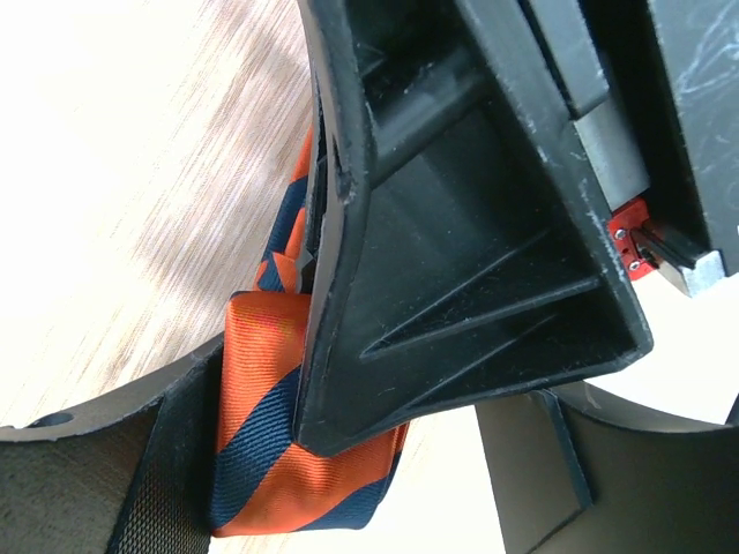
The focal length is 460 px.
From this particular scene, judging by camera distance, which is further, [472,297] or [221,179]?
[221,179]

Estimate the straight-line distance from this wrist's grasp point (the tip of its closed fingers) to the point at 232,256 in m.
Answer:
0.050

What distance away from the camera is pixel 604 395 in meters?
0.088

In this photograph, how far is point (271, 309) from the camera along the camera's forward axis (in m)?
0.106

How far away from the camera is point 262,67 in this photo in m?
0.152

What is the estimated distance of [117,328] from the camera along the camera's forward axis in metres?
0.144

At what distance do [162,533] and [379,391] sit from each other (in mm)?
49

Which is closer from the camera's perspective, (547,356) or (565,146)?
(565,146)

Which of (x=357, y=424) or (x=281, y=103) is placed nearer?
(x=357, y=424)

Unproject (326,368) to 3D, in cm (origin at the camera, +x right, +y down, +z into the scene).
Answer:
(-0.9, 1.8, 9.2)

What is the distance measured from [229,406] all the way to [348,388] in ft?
0.094

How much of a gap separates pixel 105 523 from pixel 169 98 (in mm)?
127

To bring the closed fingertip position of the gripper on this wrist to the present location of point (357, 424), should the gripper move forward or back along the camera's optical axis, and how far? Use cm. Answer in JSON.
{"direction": "back", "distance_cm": 4.4}

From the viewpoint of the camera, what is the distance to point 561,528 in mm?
81

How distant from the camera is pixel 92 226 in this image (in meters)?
0.142

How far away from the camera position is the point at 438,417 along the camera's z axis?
0.536 feet

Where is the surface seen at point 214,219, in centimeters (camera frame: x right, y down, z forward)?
(-5.1, -2.0, 14.9)

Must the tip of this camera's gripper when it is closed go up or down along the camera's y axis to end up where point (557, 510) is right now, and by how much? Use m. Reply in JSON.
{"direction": "down", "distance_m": 0.025}

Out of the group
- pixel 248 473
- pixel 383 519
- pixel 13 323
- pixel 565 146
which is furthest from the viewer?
pixel 383 519

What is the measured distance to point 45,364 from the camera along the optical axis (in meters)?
0.140

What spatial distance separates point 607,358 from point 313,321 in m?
0.056

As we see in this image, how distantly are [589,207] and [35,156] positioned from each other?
0.516ft

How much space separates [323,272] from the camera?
3.16 inches

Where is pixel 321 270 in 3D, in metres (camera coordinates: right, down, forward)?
(-0.009, -0.002, 0.082)

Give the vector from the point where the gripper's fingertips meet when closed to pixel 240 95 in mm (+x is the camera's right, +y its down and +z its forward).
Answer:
(-40, -80, 1)

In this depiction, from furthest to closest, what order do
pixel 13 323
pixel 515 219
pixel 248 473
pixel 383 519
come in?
pixel 383 519, pixel 13 323, pixel 248 473, pixel 515 219
